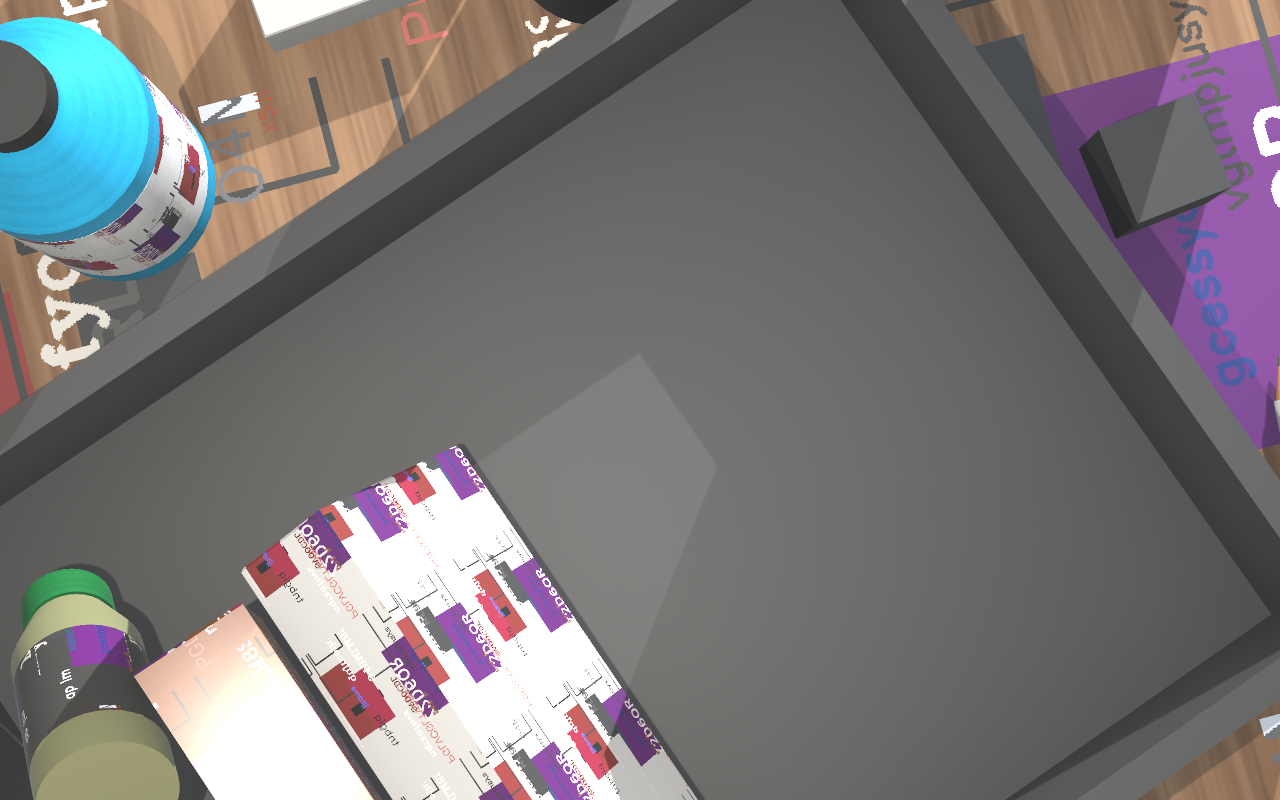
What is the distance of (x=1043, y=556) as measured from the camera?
2.532 feet

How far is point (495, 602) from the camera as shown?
0.721 meters

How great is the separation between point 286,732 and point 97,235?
16.5 centimetres

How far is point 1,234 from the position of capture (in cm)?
78.3

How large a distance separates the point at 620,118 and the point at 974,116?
0.131 m

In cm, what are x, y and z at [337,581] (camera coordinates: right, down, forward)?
(-9.2, 5.5, 68.0)

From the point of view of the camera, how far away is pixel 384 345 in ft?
2.550

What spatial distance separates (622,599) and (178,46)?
0.821 feet

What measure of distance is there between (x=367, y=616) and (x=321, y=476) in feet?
0.351

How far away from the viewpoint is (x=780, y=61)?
2.576 feet

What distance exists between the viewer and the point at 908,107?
2.572 feet

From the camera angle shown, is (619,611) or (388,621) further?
(619,611)

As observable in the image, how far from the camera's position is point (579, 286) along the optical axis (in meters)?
0.779

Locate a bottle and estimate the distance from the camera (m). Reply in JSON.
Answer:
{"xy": [86, 697], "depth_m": 0.665}

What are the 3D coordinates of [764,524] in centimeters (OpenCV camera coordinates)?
(4.3, 4.3, 77.2)

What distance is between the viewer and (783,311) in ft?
2.553

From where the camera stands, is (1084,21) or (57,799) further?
(1084,21)

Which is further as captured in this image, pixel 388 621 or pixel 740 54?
pixel 740 54
